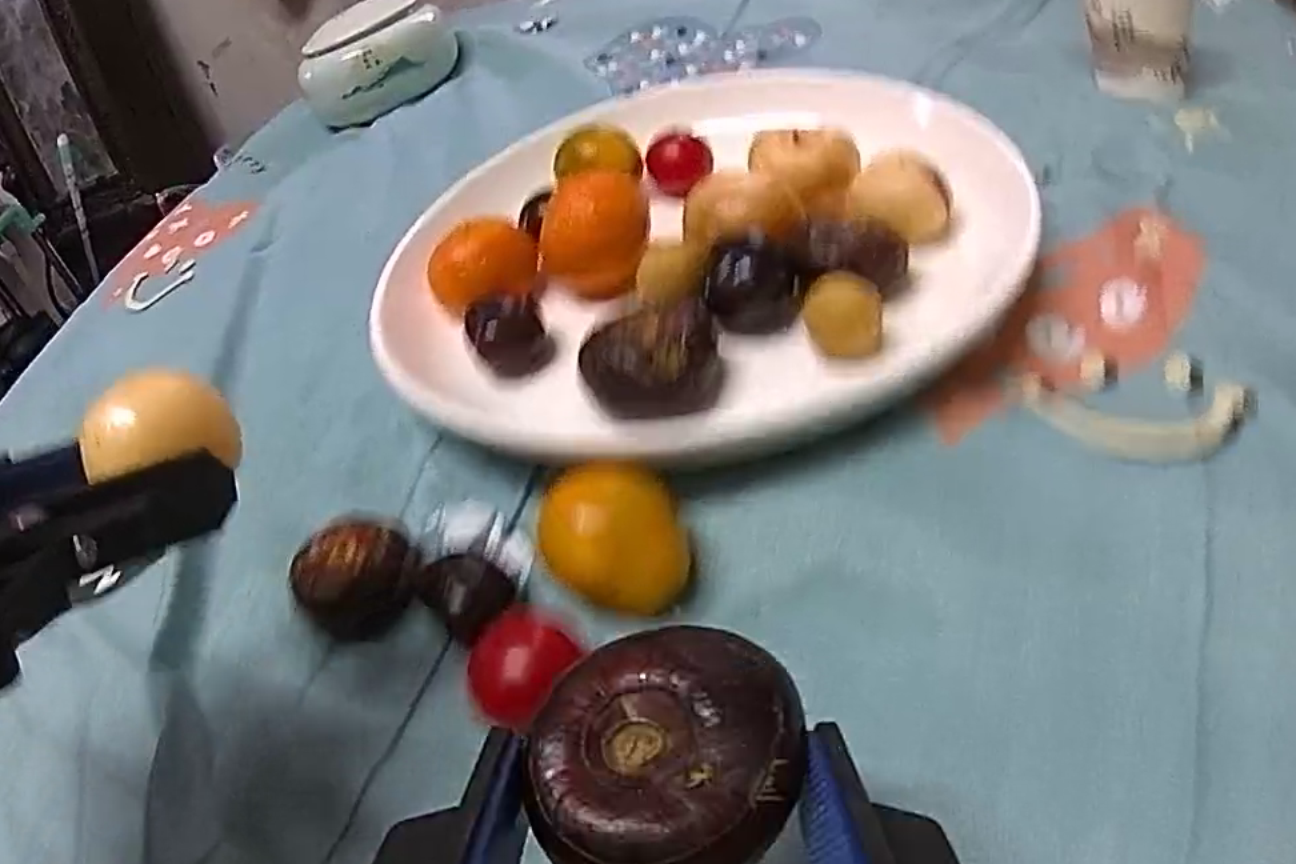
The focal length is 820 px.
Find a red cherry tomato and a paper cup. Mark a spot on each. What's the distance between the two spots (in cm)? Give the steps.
Red cherry tomato: pixel (518, 664), depth ≈ 18.4 cm
Paper cup: pixel (1135, 14), depth ≈ 29.6 cm
Difference in the image plane ≈ 39.5 cm
Depth difference = 29.6 − 18.4 = 11.2 cm
Total distance = √(difference in the image plane² + depth difference²) = √(39.5² + 11.2²) = 41.1 cm
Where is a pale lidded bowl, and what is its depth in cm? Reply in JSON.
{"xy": [376, 54], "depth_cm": 52.3}
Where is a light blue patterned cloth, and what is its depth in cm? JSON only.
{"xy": [1279, 603], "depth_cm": 16.5}
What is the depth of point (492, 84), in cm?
52.2
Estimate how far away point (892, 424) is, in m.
0.23
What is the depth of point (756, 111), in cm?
35.0
